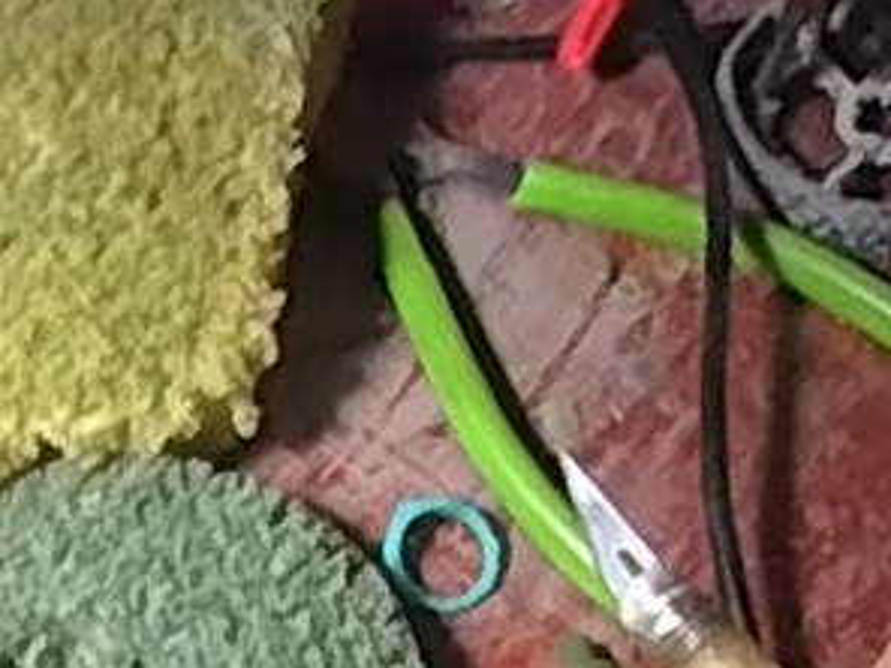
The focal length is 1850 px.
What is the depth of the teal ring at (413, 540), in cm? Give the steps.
Edge pixels: (380, 558), (510, 558)
Real size ≈ 2.4 cm
Size in pixels = 510 - 380 = 130 px
Depth = focal length * real size / size in pixels = 1850 * 2.4 / 130 = 34.2 cm
